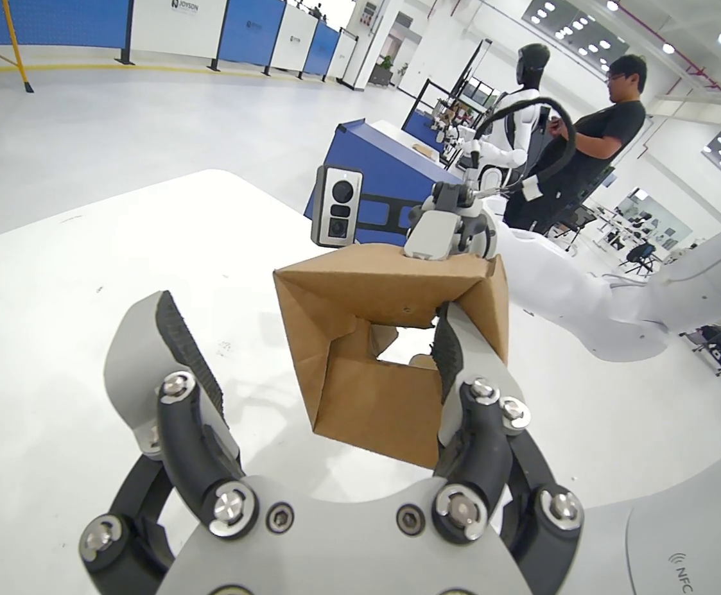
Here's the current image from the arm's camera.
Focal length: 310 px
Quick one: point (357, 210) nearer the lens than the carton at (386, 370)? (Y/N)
N
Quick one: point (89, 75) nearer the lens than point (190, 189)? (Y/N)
N
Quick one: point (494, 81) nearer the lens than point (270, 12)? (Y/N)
N
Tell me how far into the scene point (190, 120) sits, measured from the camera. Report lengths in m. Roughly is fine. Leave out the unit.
2.4
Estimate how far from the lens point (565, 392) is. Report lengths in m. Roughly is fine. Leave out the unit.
2.1
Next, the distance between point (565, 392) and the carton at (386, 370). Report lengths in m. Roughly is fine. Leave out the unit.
2.5
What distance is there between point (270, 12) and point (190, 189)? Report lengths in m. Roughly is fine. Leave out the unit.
5.0
